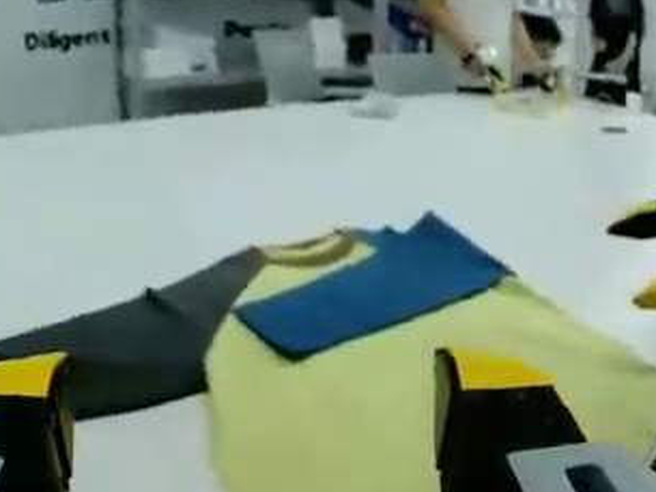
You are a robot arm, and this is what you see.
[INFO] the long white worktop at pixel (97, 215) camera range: 22.2 in
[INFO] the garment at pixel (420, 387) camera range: 13.6 in
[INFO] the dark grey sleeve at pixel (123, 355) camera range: 13.4 in
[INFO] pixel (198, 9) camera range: 97.2 in
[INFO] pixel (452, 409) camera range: 3.6 in
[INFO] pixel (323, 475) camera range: 10.6 in
